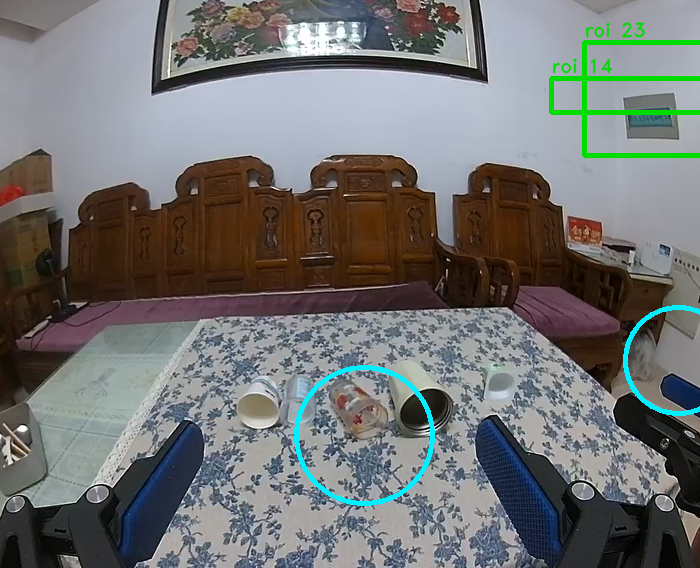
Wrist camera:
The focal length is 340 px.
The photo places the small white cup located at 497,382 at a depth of 1.9 feet.
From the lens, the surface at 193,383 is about 2.1 feet away.
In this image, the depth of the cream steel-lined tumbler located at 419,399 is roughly 1.6 feet.
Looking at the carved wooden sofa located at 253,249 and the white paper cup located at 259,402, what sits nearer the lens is the white paper cup.
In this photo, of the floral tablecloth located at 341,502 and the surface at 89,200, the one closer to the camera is the floral tablecloth located at 341,502.
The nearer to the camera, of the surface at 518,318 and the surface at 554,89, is the surface at 518,318.
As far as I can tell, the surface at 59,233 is 5.1 feet from the camera.
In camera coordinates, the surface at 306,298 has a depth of 4.8 feet.
